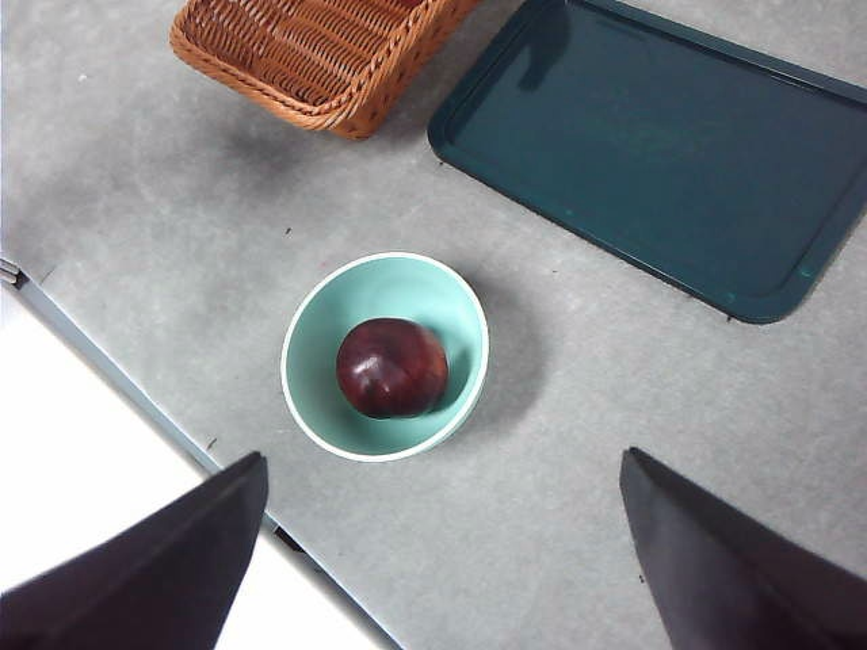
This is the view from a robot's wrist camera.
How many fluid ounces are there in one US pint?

16 fluid ounces

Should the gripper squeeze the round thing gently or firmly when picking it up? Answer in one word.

Gently

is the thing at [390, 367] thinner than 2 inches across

nope

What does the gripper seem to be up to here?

Picking or placing a round object

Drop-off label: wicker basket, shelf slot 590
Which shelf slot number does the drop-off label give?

Slot 590

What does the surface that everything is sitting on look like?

It is a mottled grey, flat surface with a few small dark marks.

